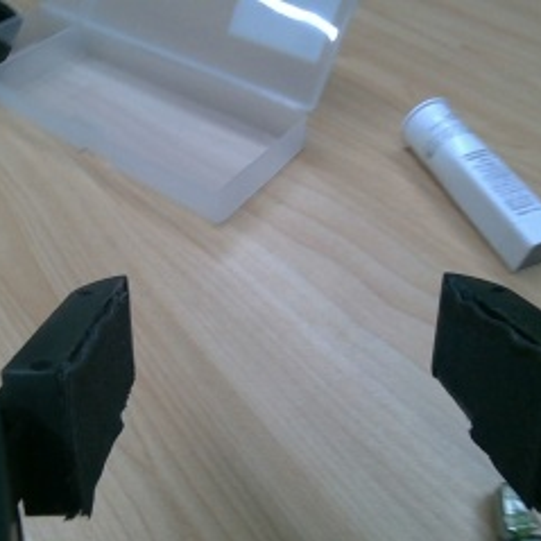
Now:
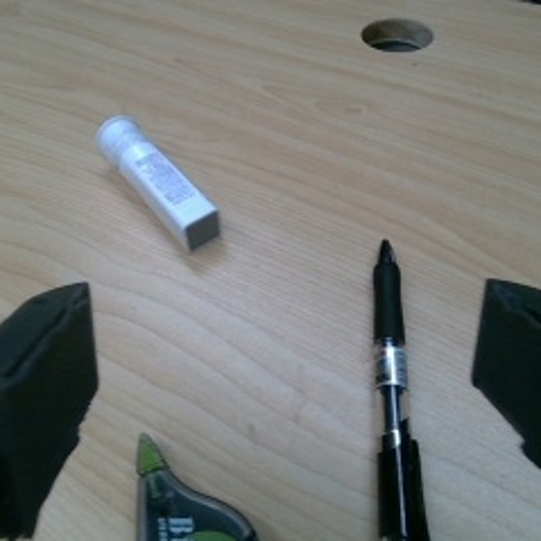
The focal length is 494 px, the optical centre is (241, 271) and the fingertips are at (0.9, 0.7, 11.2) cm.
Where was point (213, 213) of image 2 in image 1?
out of view
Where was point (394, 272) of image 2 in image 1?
out of view
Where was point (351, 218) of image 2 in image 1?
out of view
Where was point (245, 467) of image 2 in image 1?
out of view
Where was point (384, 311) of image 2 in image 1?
out of view
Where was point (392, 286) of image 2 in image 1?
out of view
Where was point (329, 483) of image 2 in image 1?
out of view
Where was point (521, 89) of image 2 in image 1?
out of view
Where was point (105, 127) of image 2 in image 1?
[419, 109]
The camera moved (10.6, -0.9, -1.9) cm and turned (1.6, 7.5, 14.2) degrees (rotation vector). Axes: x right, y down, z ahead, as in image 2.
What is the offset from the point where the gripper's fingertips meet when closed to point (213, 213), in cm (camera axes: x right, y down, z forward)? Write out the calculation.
Same point in image 1: out of view, so can't triangulate
Estimated depth: about 22.4 cm
Right of the camera = (x - centre x) * depth / focal length = (213 - 241) * 22.4 / 494 = -1.3 cm
Down from the camera = (y - centre y) * depth / focal length = (213 - 271) * 22.4 / 494 = -2.6 cm
From the fingertips = (right, down, depth) - fingertips = (-1.3, -2.6, 22.4) - (0.9, 0.7, 11.2) = (-2.2, -3.3, 11.2) cm
Between the fingers? no
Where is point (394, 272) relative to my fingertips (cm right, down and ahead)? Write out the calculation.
Same point in image 1: out of view, so can't triangulate
Estimated depth: about 20.9 cm
Right of the camera = (x - centre x) * depth / focal length = (394 - 241) * 20.9 / 494 = 6.5 cm
Down from the camera = (y - centre y) * depth / focal length = (272 - 271) * 20.9 / 494 = 0.0 cm
From the fingertips = (right, down, depth) - fingertips = (6.5, 0.0, 20.9) - (0.9, 0.7, 11.2) = (5.6, -0.7, 9.7) cm
Between the fingers? no
